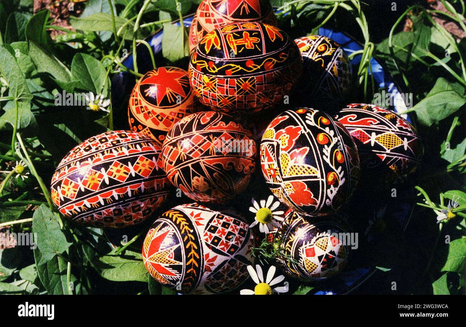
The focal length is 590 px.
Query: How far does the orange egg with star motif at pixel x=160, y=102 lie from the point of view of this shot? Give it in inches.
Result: 11.9 inches.
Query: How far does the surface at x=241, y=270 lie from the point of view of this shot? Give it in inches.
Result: 11.7 inches.
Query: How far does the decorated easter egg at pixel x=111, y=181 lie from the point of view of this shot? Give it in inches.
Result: 11.4 inches.
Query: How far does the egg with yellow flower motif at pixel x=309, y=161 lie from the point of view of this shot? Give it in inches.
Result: 10.7 inches.
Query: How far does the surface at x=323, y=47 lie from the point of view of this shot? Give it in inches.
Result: 12.2 inches.
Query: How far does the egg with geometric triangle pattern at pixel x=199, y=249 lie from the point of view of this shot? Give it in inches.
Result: 11.3 inches.
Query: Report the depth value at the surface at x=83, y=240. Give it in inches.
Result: 12.7 inches.
